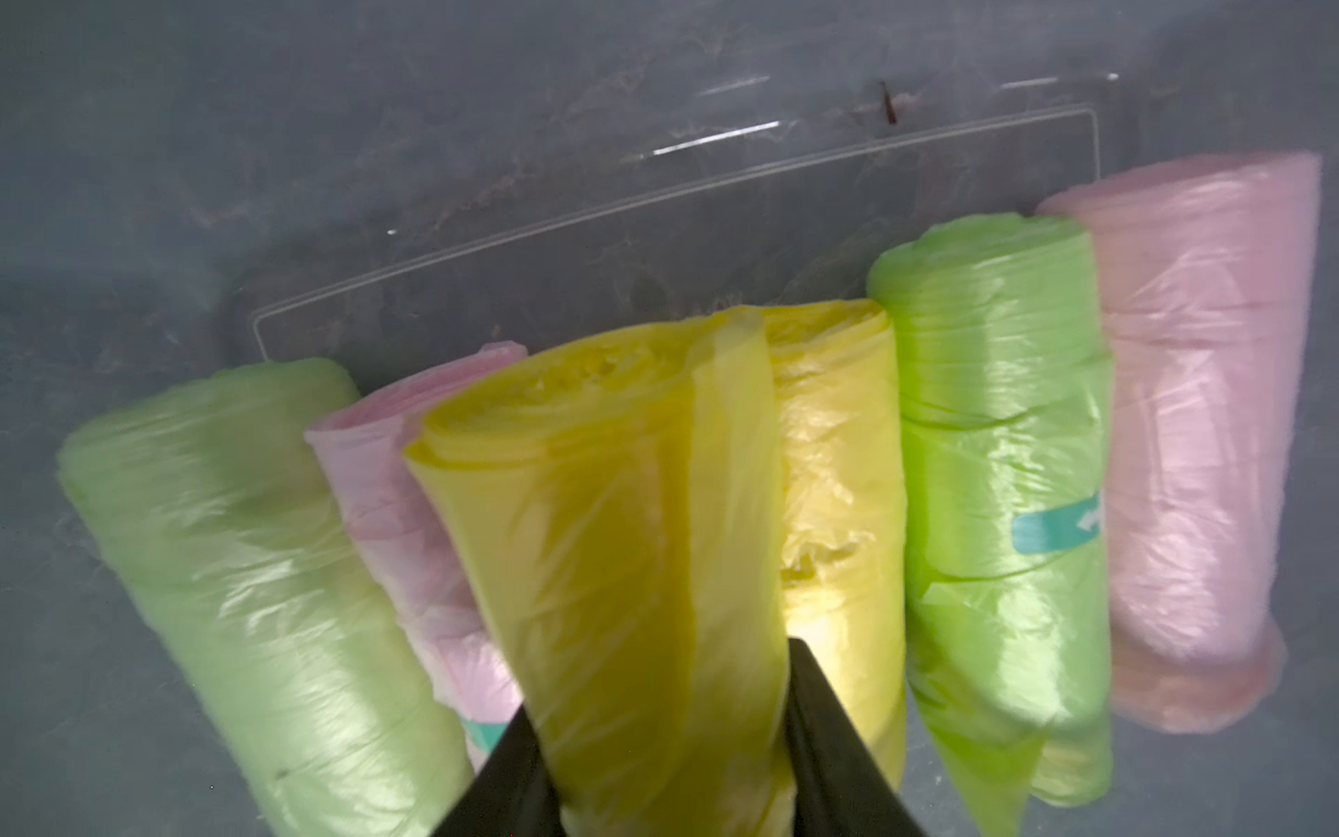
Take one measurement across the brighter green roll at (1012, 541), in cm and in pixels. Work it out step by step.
Physical span ≈ 14.5 cm
Opposite edges: (978, 216), (1039, 796)
Apparent span = √((1039 − 978)² + (796 − 216)²) = 583 px
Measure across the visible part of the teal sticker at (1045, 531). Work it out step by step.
Physical span ≈ 2.0 cm
Opposite edges: (1013, 540), (1101, 517)
Apparent span = √((1101 − 1013)² + (540 − 517)²) = 91 px
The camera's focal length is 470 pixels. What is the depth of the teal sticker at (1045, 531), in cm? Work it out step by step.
Depth = focal length × physical span / apparent span = 470 × 2.0 / 91 = 10.3 cm
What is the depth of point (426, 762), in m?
0.113
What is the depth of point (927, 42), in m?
0.124
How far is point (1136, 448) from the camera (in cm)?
11.9
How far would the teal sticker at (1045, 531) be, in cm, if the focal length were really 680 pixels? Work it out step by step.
Depth = focal length × physical span / apparent span = 680 × 2.0 / 91 = 14.9 cm
